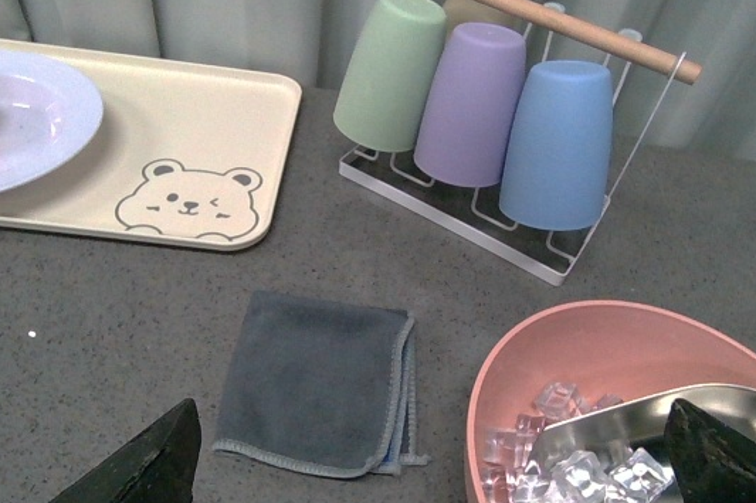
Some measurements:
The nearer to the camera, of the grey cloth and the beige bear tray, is the grey cloth.
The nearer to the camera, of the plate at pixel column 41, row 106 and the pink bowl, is the pink bowl.
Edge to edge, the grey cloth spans 12.3 centimeters.
